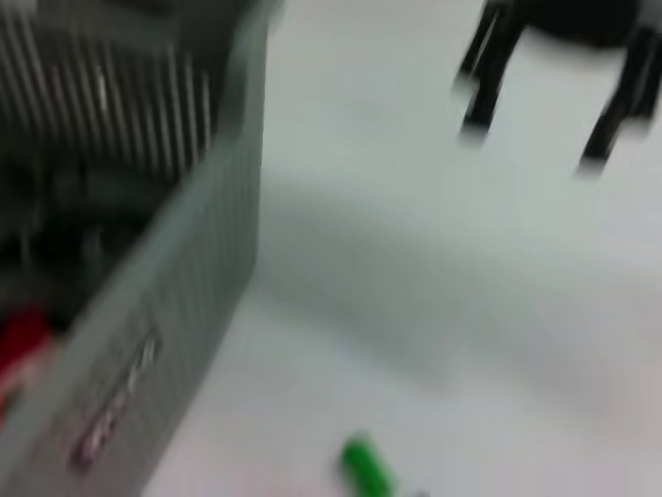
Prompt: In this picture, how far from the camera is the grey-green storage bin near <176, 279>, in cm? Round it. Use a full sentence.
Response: The grey-green storage bin near <176, 279> appears at a camera distance of 24cm.

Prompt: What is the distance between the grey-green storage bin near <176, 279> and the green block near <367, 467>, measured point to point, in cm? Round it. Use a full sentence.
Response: As the crow flies, the grey-green storage bin near <176, 279> to the green block near <367, 467> is 14cm.

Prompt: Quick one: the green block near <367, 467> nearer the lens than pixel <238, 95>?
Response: no

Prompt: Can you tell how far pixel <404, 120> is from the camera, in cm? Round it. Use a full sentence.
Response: The distance from the camera to pixel <404, 120> is 46cm.

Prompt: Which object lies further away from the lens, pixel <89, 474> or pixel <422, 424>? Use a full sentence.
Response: Of pixel <89, 474> and pixel <422, 424>, the one with the larger depth is pixel <422, 424>.

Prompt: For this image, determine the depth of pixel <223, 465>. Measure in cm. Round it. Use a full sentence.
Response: Seen from the camera, pixel <223, 465> lies at a depth of 31cm.

